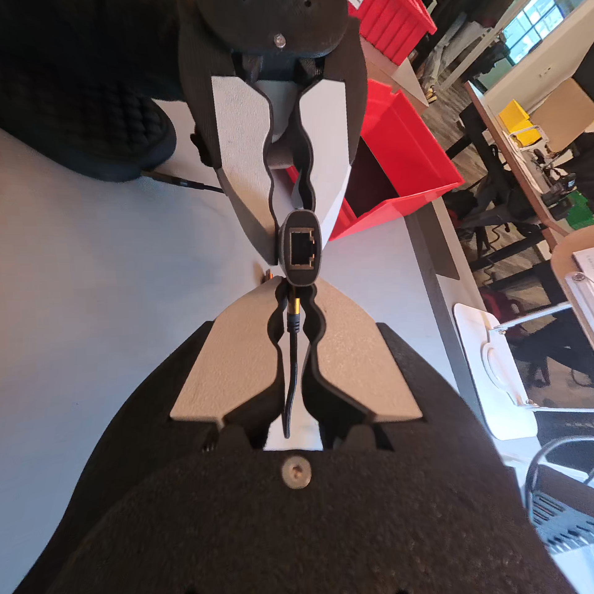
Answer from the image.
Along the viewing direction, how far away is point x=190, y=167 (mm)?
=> 288 mm
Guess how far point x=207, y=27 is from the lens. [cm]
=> 11.4 cm
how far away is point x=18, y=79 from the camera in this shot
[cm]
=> 20.8 cm
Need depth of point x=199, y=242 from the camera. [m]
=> 0.258 m
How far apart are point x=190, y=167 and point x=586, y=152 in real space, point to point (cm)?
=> 246.3 cm
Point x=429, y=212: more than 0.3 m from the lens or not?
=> yes
